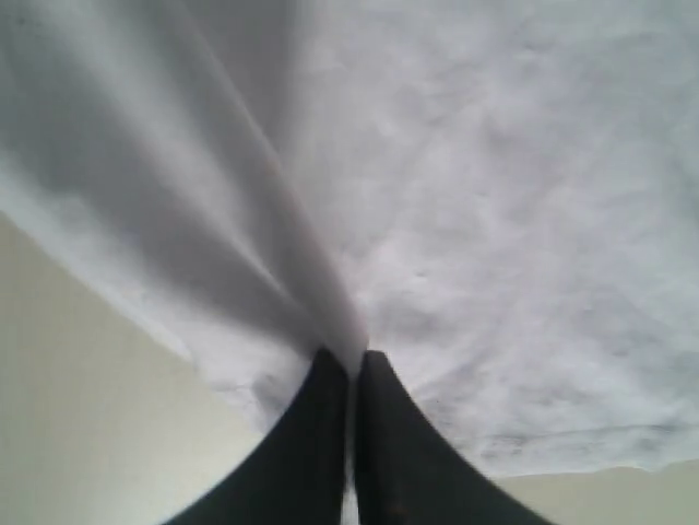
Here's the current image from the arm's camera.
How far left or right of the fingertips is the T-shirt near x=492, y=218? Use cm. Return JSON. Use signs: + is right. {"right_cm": 4.7}
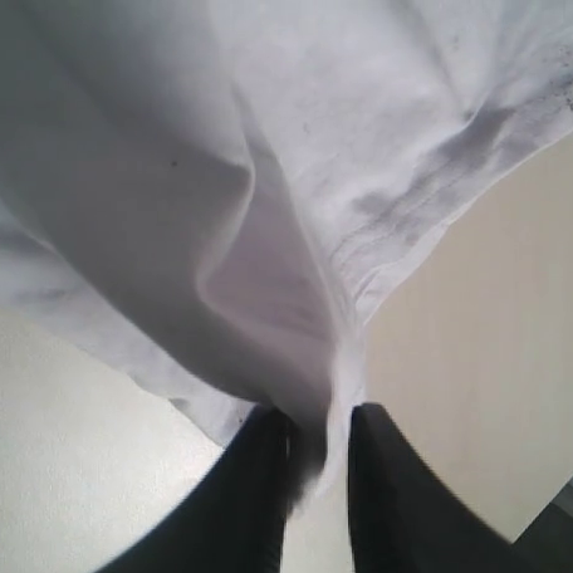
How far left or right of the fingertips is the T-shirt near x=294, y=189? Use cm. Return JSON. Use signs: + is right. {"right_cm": -0.7}
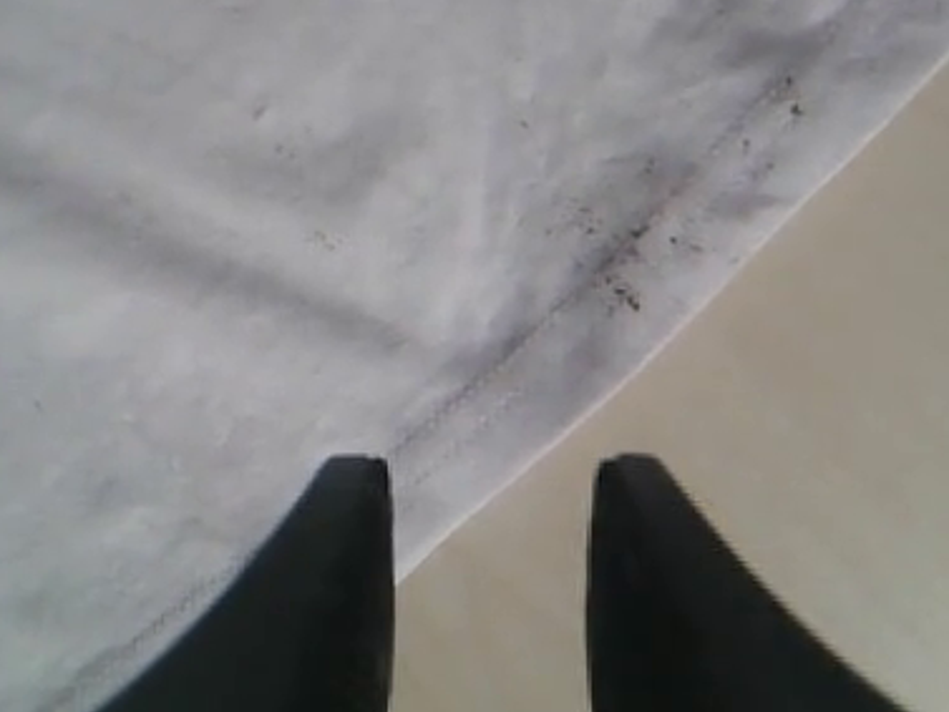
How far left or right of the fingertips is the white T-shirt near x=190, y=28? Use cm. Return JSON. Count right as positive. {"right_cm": -5.5}
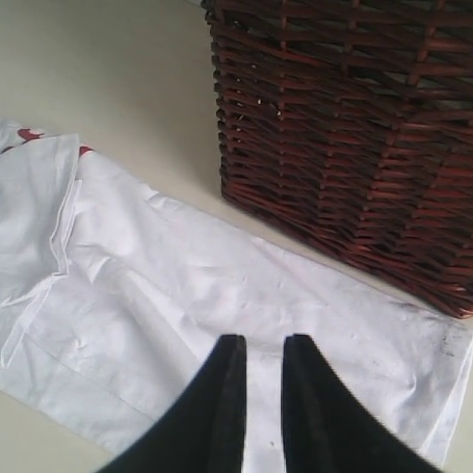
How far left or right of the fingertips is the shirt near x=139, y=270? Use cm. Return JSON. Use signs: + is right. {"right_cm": -11.0}
